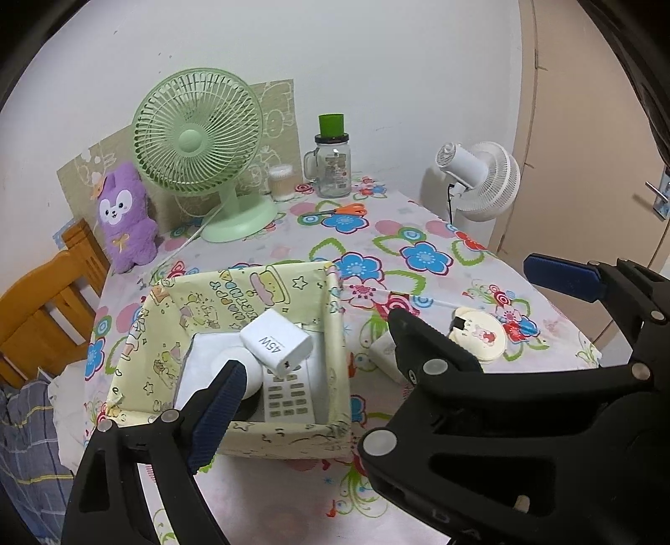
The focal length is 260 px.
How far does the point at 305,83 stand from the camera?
45.2cm

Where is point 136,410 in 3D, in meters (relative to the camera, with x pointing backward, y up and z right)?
(-0.156, -0.102, -0.176)

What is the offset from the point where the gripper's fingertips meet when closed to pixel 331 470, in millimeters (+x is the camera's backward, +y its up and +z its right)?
(-57, -121, -5)

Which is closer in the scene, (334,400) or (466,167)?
(334,400)

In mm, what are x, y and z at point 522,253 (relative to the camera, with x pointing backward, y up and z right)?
(-1094, 211, 977)

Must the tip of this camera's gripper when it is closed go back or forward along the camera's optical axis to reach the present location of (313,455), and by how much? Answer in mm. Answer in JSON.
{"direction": "forward", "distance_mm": 34}

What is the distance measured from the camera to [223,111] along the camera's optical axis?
26.9 centimetres

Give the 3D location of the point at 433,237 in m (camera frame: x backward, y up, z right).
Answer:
(-0.422, 0.096, 0.168)

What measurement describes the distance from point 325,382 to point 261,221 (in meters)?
0.349

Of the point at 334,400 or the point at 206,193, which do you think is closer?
the point at 334,400

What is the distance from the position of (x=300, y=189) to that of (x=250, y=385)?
510 mm

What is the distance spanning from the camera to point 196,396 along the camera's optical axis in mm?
79

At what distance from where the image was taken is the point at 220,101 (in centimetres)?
25.7

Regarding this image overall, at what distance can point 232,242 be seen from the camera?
1.463 ft

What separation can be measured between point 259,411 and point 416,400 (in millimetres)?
209

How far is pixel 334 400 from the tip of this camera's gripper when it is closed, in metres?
0.033

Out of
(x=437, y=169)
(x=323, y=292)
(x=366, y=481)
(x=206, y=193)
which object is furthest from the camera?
(x=437, y=169)

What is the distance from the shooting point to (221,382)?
8.9cm

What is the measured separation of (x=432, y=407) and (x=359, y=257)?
0.342 m

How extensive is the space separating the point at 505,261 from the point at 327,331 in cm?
142.0

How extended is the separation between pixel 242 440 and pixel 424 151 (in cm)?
89.9

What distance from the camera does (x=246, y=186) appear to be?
56.1cm

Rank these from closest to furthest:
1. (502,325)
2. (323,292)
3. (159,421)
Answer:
1. (159,421)
2. (323,292)
3. (502,325)

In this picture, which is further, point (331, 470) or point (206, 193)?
point (206, 193)

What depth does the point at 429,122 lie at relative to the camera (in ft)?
2.171

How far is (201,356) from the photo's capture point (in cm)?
26.6

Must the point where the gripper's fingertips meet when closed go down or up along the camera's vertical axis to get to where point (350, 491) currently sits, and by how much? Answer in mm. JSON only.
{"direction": "down", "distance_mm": 136}
